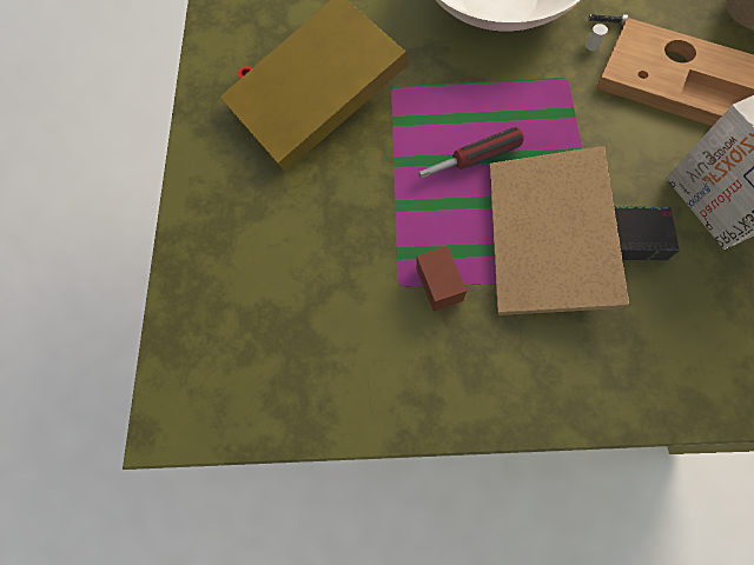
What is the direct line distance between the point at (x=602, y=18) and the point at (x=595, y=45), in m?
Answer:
0.05 m
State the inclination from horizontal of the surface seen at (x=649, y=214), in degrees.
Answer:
0 degrees
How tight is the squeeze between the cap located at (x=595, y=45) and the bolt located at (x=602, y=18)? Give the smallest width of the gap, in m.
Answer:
0.03 m
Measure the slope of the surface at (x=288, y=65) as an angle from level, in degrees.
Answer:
11 degrees
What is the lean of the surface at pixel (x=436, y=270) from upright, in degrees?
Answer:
90 degrees
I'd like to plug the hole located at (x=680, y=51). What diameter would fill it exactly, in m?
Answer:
0.04 m
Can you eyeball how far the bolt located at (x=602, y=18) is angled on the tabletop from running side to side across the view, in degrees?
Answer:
11 degrees
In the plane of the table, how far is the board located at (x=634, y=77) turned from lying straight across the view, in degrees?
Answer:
27 degrees
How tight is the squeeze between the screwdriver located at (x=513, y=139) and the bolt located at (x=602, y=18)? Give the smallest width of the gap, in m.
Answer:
0.20 m
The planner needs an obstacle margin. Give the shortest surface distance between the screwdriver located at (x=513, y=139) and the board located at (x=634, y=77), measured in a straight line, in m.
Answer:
0.12 m
